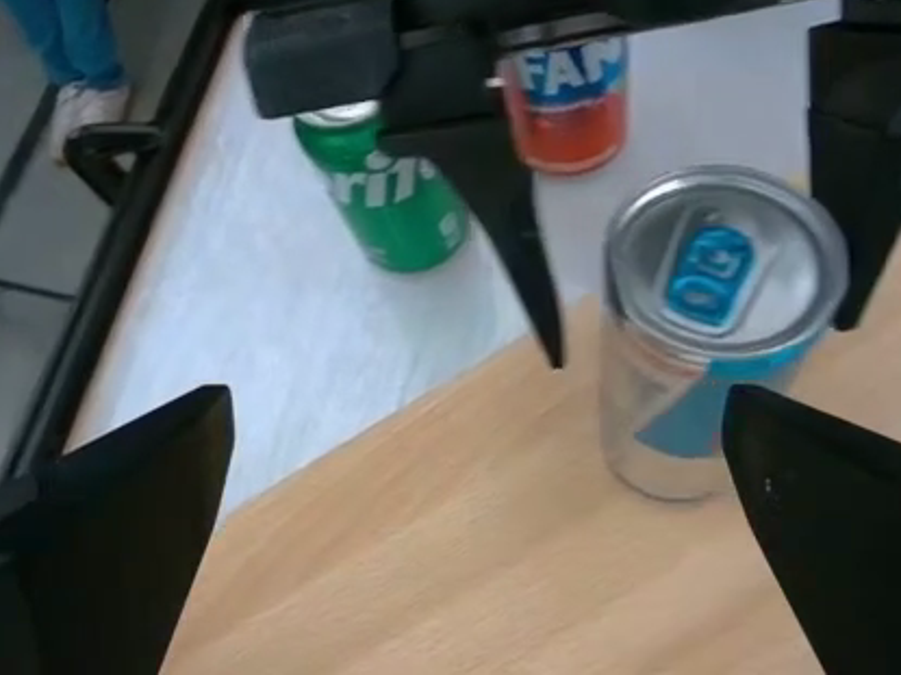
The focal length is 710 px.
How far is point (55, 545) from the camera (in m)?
0.064
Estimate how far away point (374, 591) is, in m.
0.273
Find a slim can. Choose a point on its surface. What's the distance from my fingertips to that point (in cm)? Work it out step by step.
Where the fingertips would meet: pixel (471, 413), depth ≈ 11.0 cm
Slim can: pixel (726, 244), depth ≈ 17.4 cm
Forward = object depth - fingertip depth = 17.4 - 11.0 = 6.4 cm
Right of the fingertips ≈ 7.0 cm
Down from the fingertips ≈ -3.1 cm
Distance = √(forward² + right² + down²) = √(6.4² + 7.0² + (-3.1)²) = 10.0 cm
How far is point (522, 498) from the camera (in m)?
0.277
